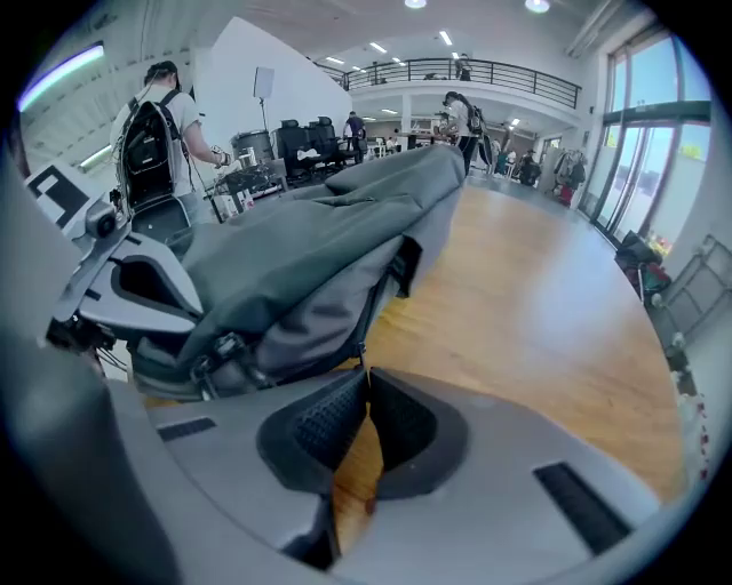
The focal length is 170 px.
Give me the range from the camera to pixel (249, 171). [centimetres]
about 100.6 cm
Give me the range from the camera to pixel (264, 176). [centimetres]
about 111.5 cm
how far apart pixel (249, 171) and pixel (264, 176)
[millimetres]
about 129 mm
